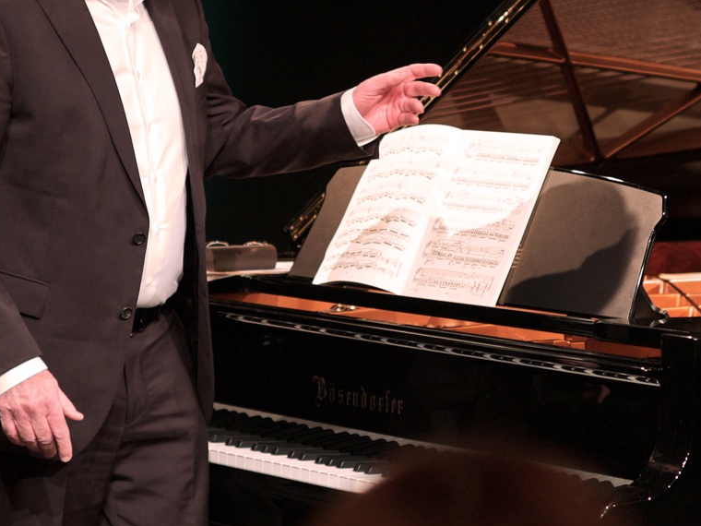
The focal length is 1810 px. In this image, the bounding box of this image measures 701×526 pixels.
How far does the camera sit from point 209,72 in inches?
124

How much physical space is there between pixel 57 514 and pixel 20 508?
0.18 feet

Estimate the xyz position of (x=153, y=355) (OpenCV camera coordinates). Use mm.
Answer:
(-297, 140, 2782)

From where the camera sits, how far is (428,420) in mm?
2932

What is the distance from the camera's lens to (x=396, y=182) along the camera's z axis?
3051 millimetres

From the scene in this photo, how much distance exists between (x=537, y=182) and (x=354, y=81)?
9.10 feet

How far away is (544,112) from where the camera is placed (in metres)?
3.73

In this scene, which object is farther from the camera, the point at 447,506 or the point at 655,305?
the point at 655,305

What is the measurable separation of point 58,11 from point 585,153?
1408 mm

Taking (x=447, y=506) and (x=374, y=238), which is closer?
(x=447, y=506)

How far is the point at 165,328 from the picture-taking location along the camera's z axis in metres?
2.81

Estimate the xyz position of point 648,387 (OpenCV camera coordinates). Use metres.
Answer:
(0.44, 0.18, 2.64)

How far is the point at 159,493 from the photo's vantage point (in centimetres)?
278

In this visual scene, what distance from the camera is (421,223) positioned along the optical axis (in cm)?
296

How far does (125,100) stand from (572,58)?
1.14 m

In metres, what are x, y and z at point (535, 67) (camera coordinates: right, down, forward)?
(0.37, -0.39, 3.62)

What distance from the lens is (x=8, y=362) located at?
2.59 metres

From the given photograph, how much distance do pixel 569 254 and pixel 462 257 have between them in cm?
17

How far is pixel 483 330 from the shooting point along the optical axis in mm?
3120

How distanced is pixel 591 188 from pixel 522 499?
2.17 m
